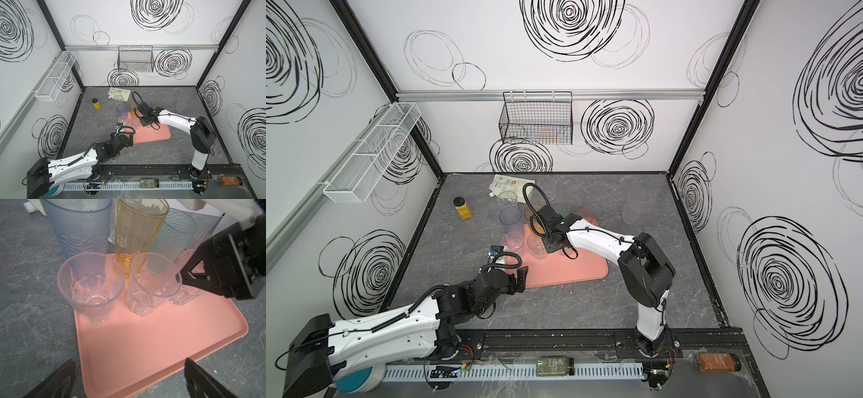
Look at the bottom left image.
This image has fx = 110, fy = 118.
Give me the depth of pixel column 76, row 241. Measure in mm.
145 millimetres from the camera.
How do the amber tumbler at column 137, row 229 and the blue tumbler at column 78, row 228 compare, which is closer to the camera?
The blue tumbler is nearer.
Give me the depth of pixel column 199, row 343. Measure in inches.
The depth is 9.4 inches.
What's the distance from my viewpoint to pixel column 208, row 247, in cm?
Looks like 12.7 centimetres.
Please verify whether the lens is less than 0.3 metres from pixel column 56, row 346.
yes
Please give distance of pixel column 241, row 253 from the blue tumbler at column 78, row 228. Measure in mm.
Just about 170 millimetres.
